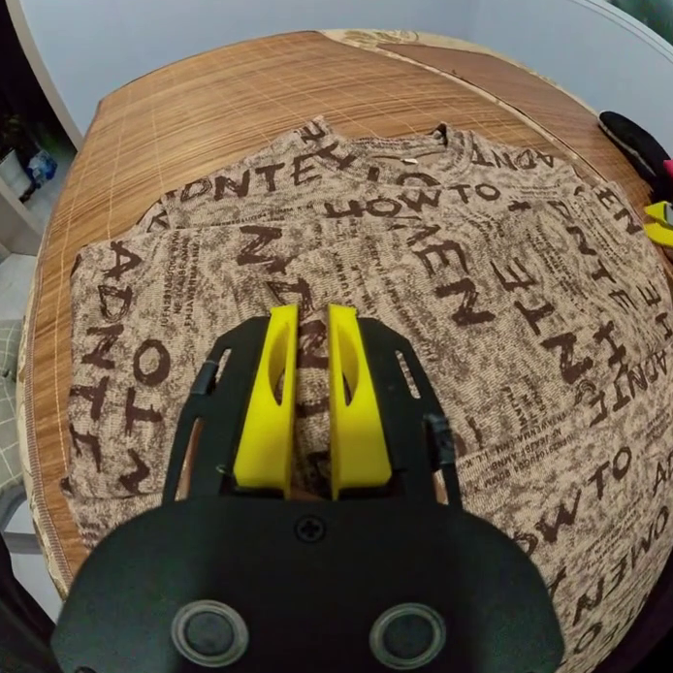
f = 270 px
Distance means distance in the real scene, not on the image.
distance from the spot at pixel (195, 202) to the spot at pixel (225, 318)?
15.8 cm.
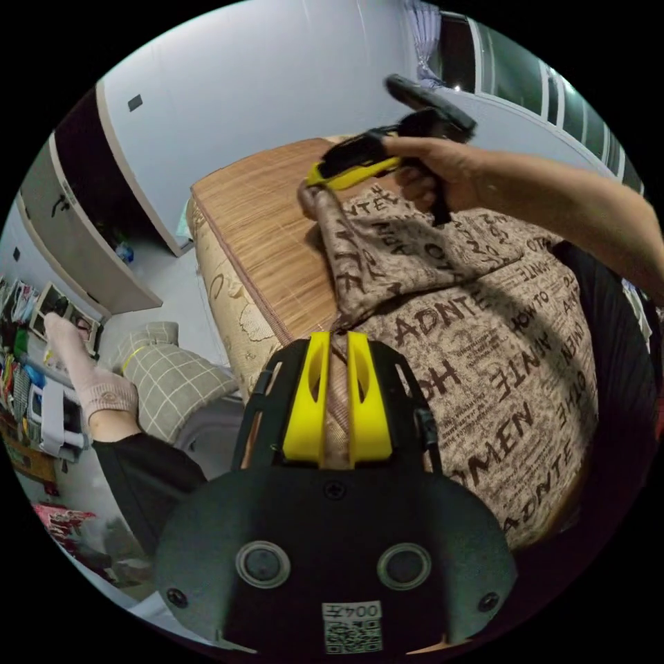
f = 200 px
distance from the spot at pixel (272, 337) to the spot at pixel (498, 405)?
32.9 cm.
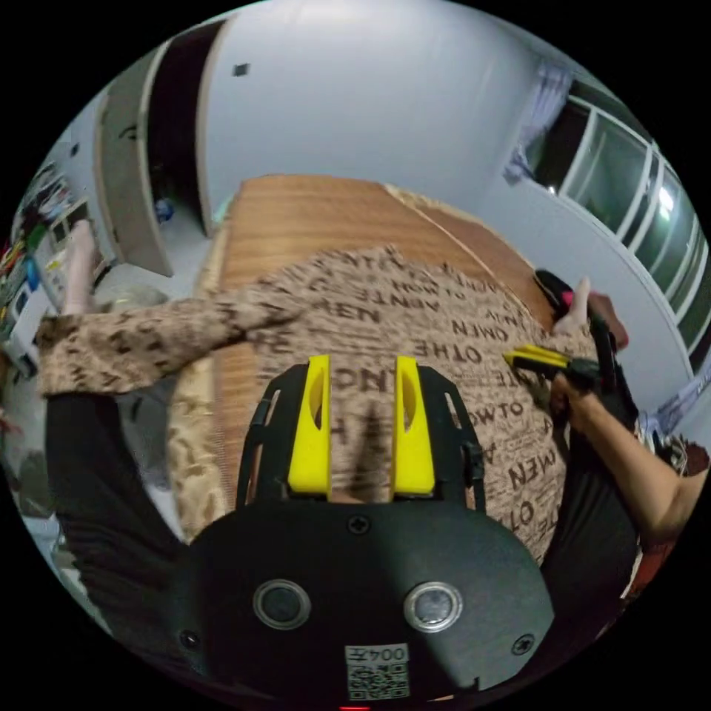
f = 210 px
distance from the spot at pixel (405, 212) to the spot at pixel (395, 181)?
122.3 cm.
